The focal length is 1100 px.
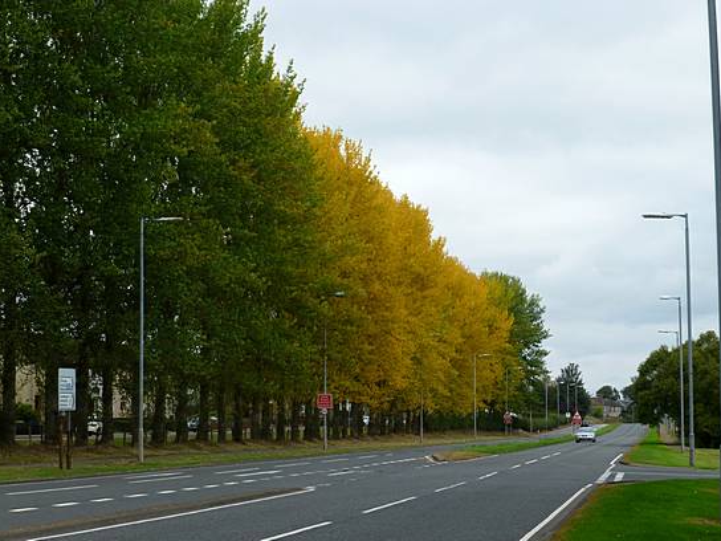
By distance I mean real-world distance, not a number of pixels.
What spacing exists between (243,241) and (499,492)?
80.5 ft

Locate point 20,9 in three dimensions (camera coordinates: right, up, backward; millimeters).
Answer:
(-11885, 9105, -38381)

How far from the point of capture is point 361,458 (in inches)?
2066

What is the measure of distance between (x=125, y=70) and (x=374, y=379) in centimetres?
3171

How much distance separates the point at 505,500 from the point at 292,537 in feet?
33.9

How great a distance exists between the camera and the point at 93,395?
4957 centimetres

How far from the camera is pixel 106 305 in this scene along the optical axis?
44.4 m

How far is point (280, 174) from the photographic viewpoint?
2067 inches

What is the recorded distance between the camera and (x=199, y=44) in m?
47.7

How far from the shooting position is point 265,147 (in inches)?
2024

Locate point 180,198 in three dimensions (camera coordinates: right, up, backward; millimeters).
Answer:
(-7407, 2979, -45308)

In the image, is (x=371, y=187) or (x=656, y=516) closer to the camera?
(x=656, y=516)

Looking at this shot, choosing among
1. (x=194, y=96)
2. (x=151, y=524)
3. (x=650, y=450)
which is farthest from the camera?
(x=650, y=450)

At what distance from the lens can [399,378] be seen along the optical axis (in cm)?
7014

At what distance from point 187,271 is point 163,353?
361 cm

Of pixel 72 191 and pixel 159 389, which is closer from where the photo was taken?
pixel 72 191

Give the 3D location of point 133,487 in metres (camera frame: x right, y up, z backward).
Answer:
(-5.84, -5.57, -28.22)

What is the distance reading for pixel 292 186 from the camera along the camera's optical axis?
53.9 metres

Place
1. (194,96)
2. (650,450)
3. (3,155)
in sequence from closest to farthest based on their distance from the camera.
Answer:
(3,155) < (194,96) < (650,450)

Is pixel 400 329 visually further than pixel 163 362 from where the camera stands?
Yes

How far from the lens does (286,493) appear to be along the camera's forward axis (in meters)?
26.5

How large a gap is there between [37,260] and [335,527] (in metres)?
22.3

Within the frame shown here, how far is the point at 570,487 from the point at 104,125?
21.1m
